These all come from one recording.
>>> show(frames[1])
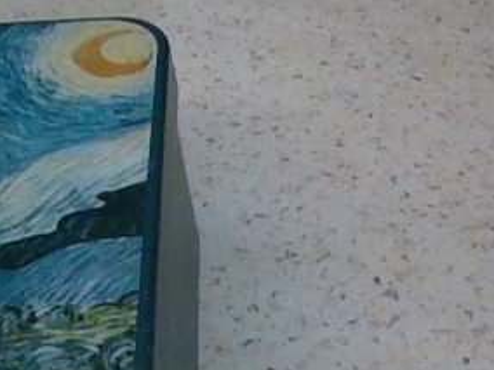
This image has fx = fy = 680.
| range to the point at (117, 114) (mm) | 160 |
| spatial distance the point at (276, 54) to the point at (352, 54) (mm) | 34 |
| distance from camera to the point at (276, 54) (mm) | 311 |
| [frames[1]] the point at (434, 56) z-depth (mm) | 304 |
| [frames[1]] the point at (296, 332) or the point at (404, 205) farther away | point at (404, 205) |
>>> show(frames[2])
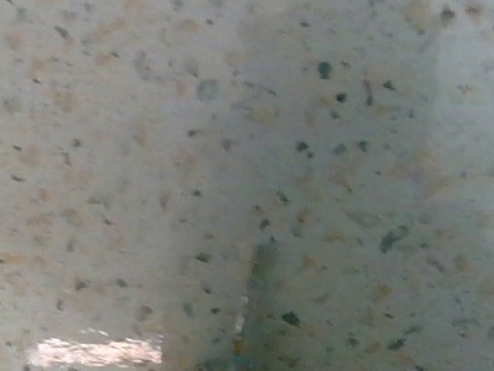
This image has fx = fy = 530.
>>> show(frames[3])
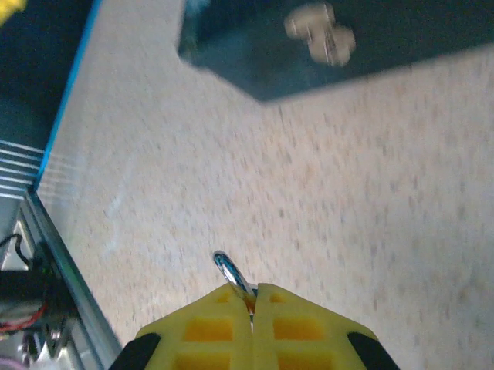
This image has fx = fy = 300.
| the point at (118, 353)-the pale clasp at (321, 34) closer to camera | pale clasp at (321, 34) |
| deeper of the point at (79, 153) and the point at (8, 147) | point at (8, 147) |
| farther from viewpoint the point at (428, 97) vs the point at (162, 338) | point at (428, 97) |
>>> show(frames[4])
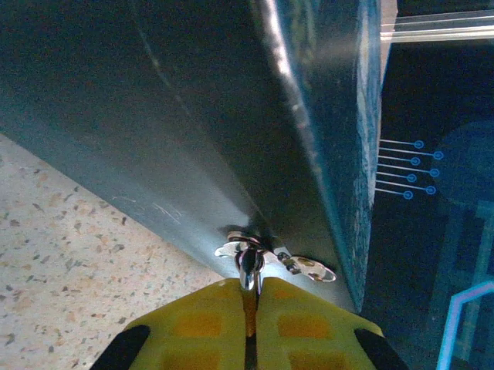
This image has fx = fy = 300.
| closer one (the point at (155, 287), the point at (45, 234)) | point at (45, 234) |
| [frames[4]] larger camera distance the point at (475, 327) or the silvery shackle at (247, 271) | point at (475, 327) |
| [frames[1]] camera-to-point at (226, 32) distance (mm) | 327 |
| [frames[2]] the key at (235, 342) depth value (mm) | 90 |
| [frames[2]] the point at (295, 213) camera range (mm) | 85 |
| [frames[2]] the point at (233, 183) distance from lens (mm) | 85 |
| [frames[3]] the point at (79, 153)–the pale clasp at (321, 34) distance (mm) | 455 |
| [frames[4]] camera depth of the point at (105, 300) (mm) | 127 |
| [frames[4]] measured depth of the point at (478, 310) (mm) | 548 |
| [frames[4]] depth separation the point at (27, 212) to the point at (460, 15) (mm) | 503 |
